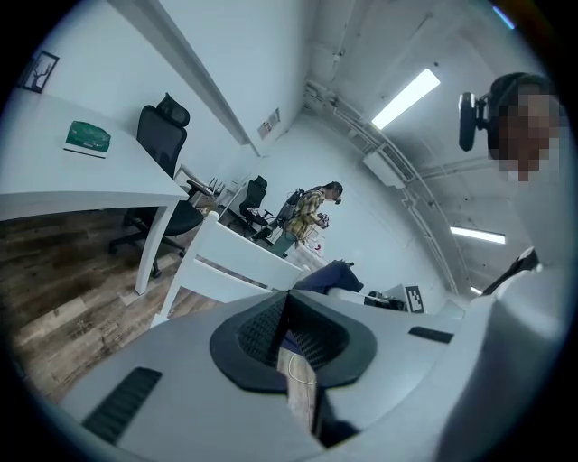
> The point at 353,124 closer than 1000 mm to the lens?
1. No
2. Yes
1.
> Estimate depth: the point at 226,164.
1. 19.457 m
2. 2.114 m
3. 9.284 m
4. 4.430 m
2.
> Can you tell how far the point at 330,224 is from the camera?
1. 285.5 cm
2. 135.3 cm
1.
